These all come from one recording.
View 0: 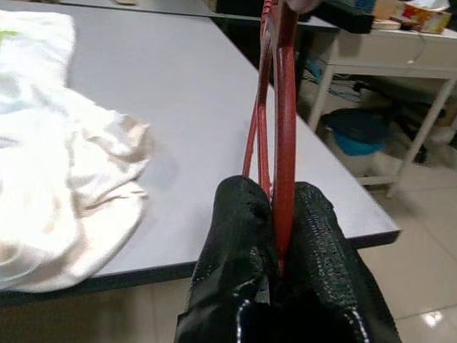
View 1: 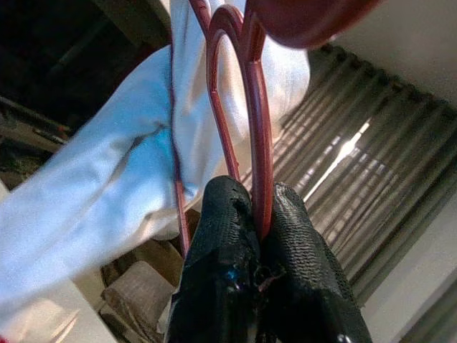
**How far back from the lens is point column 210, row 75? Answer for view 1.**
The camera is 0.143m from point column 210, row 75.

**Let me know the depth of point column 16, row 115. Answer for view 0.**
0.302m from the camera.

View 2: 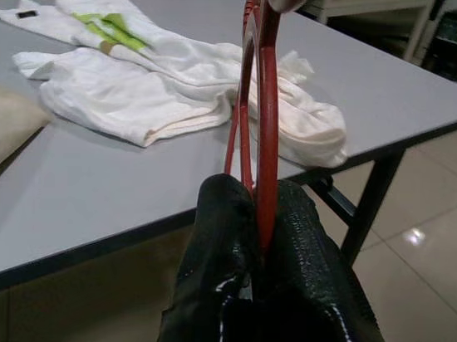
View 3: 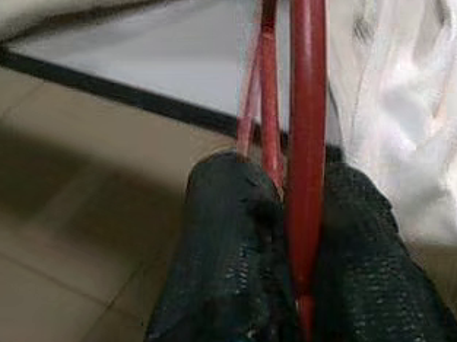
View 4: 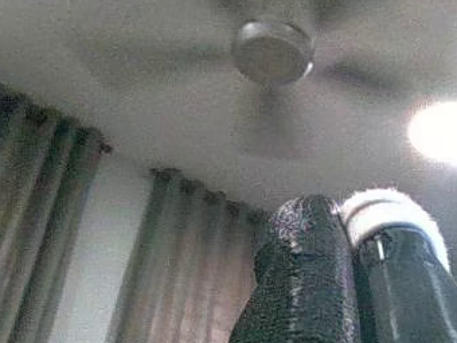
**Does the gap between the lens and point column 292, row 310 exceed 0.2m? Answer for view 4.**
nope

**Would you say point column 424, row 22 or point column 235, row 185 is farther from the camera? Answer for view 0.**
Point column 424, row 22 is further away.

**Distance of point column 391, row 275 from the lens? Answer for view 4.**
0.070m from the camera.

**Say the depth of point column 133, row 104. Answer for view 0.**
Looks like 0.400m.

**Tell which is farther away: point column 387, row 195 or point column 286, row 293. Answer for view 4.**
Point column 387, row 195 is the farther one.

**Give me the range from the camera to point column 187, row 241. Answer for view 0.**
About 0.244m.

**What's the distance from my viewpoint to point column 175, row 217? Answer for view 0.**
That's 0.262m.

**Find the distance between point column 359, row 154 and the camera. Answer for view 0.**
1.257m.

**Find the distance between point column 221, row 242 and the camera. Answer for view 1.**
It's about 0.061m away.

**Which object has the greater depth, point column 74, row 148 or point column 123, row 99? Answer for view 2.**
Point column 123, row 99 lies farther out.

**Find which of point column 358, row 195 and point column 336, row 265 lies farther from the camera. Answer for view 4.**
It would be point column 358, row 195.

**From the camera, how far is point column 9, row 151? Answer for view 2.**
Its depth is about 0.247m.

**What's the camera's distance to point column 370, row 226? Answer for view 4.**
Estimated at 0.083m.

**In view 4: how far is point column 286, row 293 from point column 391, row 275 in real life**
Around 0.015m.

